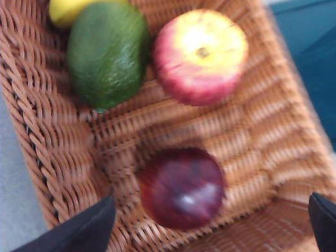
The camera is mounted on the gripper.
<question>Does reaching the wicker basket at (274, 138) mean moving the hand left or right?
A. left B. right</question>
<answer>B.</answer>
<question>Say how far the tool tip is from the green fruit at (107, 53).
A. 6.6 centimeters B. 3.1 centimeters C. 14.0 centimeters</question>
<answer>C.</answer>
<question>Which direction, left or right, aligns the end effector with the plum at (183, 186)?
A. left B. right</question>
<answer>A.</answer>
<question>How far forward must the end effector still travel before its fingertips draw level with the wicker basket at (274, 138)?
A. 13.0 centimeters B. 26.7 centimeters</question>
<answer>A.</answer>
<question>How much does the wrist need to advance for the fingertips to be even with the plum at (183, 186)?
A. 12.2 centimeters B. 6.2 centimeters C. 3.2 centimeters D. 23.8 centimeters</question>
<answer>B.</answer>
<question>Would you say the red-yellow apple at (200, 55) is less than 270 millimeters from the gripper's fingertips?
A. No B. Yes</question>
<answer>B.</answer>
